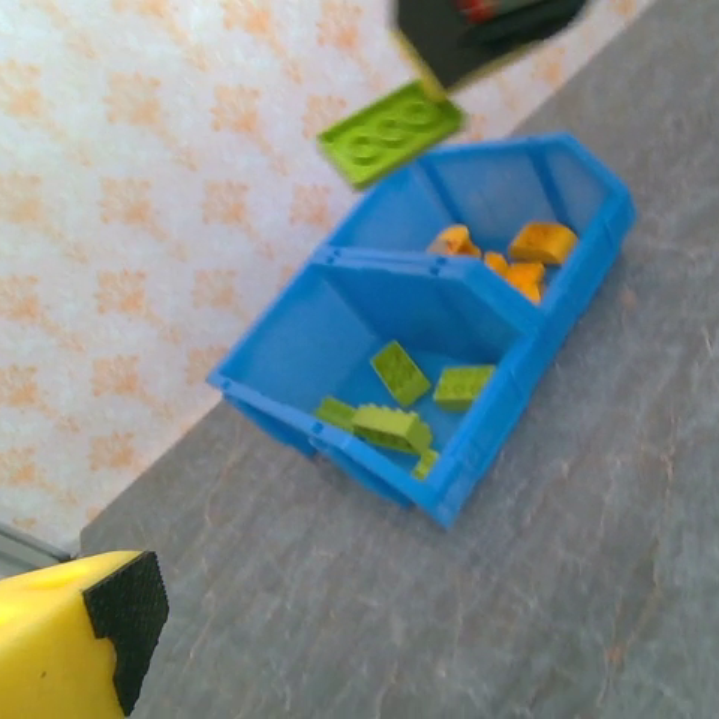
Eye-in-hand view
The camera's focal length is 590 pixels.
Estimate how far the lime green brick @ 393,363 sits to the left or right of the gripper tips. (in inches) Reply in plain English.
It's 2.0 inches to the left.
Along the tool's pointing axis, how far past the tip is the lime green brick @ 393,363 (inches)? Reply in plain English.
Around 16.1 inches forward.
Can you confirm the blue bin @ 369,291 lies to the right of the end effector? (yes/no)
no
Tell me the along-axis distance from the gripper's tips to the blue bin. (in inches) Reply in plain English.
Looks like 16.7 inches.
